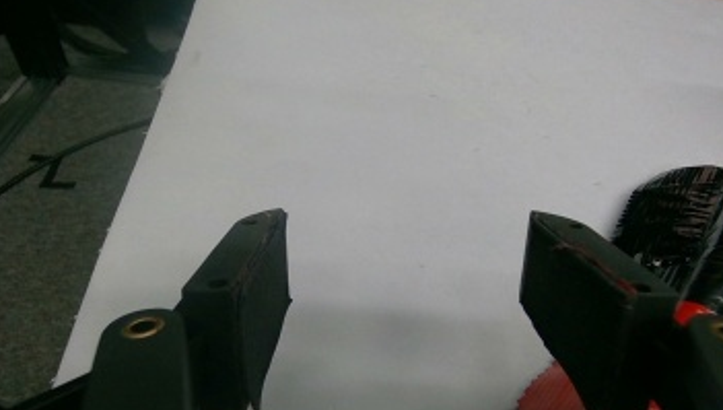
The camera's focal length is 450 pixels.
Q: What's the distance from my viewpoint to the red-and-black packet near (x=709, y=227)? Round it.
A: 14 cm
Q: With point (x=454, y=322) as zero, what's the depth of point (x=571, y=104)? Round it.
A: 9 cm
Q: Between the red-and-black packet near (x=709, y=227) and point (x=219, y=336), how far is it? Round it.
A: 15 cm
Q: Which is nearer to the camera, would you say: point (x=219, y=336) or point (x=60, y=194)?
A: Point (x=219, y=336)
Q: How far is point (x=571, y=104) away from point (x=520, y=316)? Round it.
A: 13 cm
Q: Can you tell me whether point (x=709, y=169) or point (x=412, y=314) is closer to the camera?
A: Point (x=412, y=314)
